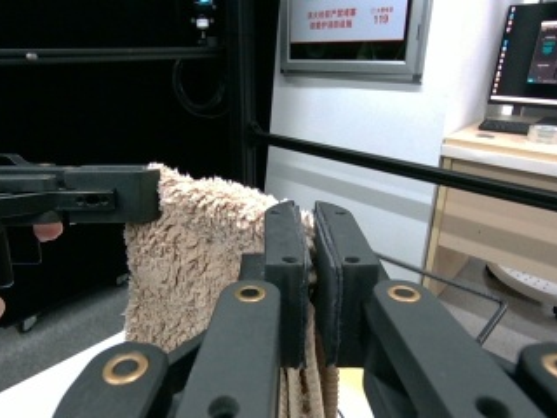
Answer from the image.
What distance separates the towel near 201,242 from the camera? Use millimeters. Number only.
168
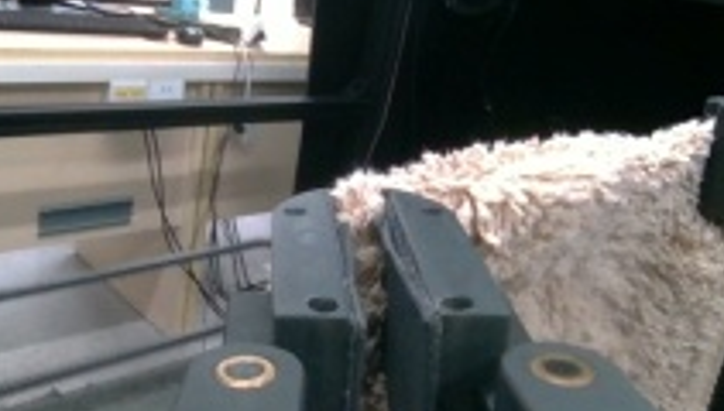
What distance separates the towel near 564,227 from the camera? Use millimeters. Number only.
161
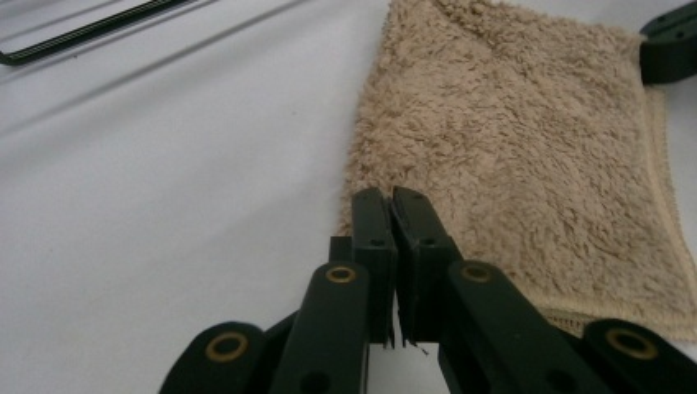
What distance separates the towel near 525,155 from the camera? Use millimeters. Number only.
128
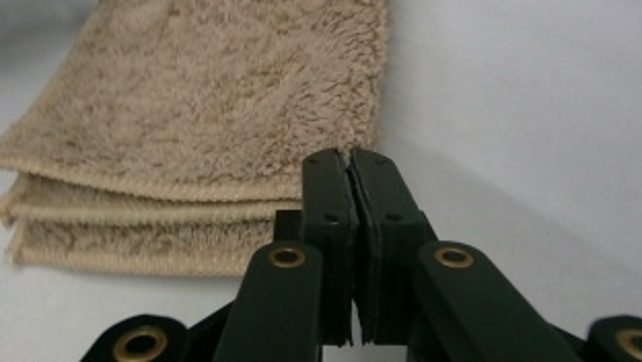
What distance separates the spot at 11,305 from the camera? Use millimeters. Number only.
141
